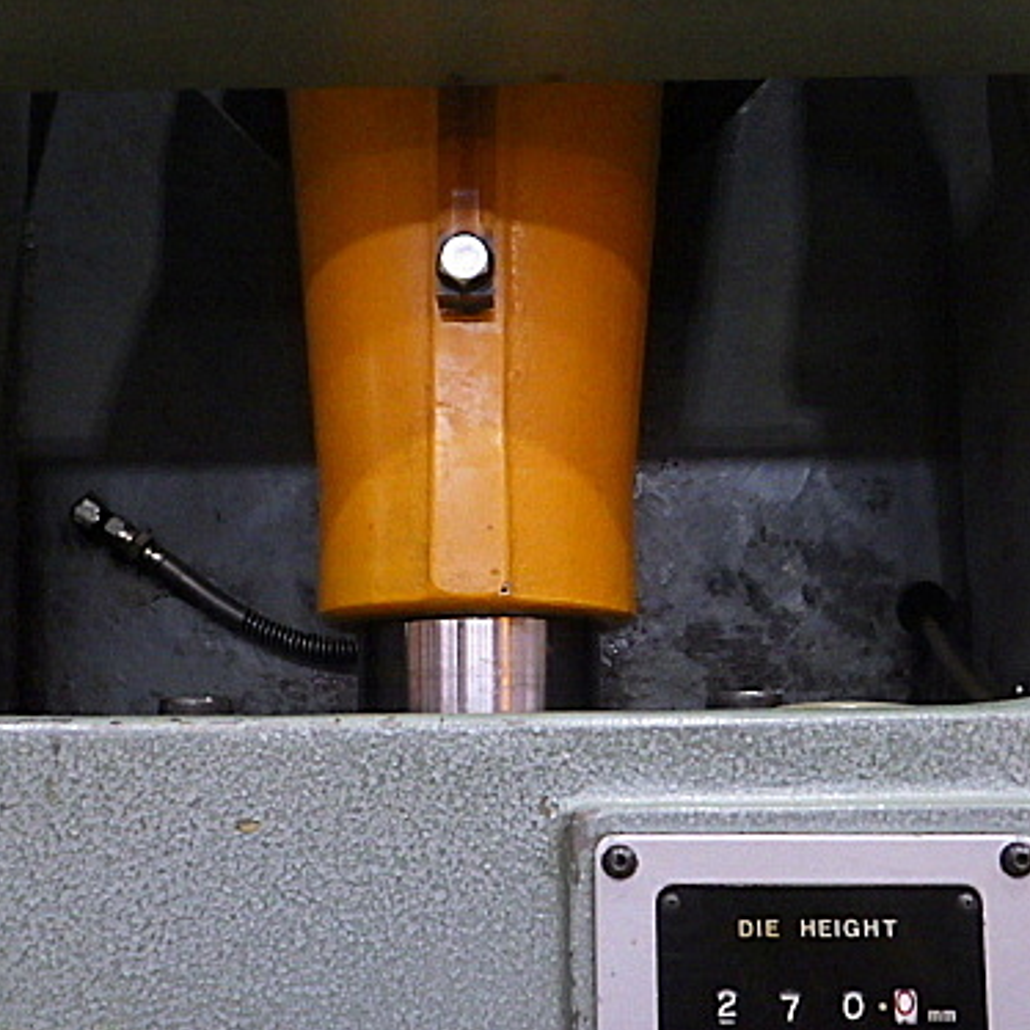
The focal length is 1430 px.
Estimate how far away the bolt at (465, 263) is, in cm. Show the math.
Edge pixels: (464, 230), (464, 296)
Physical span ≈ 2.4 cm
Span in the image = 296 − 230 = 66 px
Distance from the camera = focal length × physical span ÷ span in the image = 1430 × 2.4 ÷ 66 = 52.0 cm
